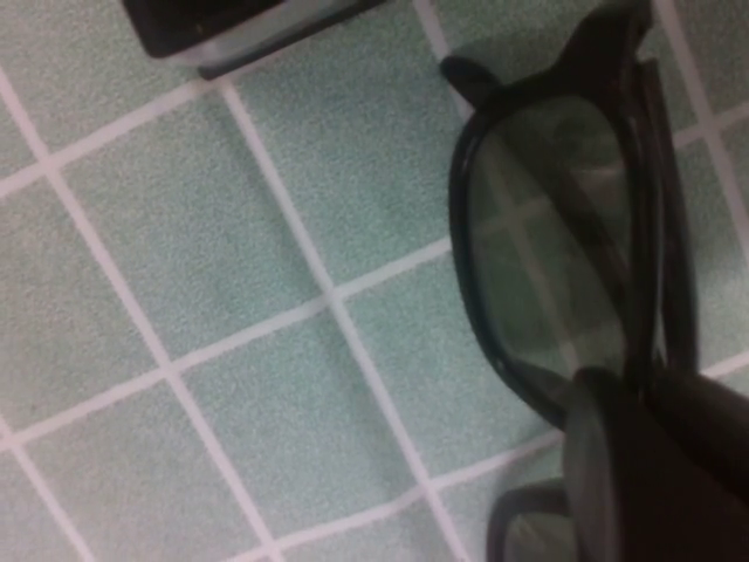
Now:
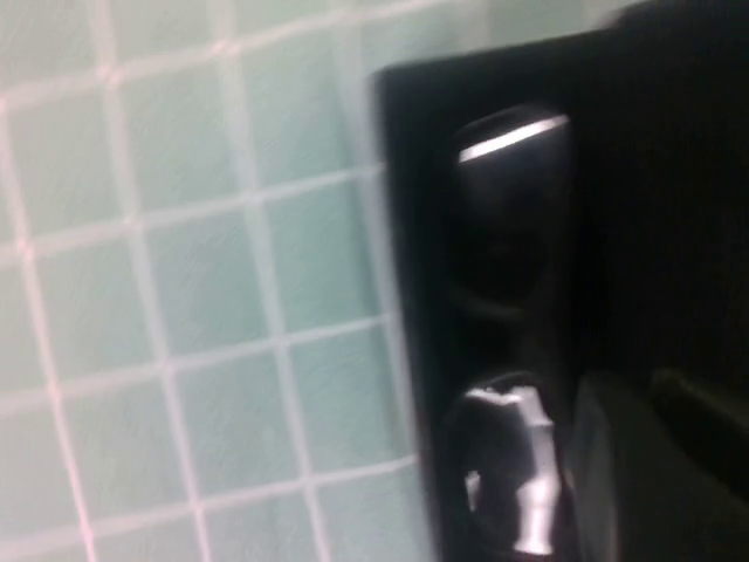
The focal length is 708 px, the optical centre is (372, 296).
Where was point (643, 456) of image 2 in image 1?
on the gripper
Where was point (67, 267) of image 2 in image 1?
out of view
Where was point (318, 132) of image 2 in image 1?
out of view
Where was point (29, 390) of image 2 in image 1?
out of view
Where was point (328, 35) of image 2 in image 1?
out of view
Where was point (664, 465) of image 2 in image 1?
on the gripper
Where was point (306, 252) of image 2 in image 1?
out of view
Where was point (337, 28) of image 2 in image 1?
out of view
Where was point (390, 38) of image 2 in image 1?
out of view
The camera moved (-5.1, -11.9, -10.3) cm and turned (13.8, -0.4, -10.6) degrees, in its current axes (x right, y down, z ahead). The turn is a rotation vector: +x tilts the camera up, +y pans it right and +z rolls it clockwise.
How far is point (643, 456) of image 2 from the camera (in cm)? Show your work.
Same point in image 1: it moves with the camera, so can't triangulate
Estimated depth: about 8.1 cm
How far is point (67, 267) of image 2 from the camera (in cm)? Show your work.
Same point in image 1: out of view, so can't triangulate
Estimated depth: about 26.9 cm
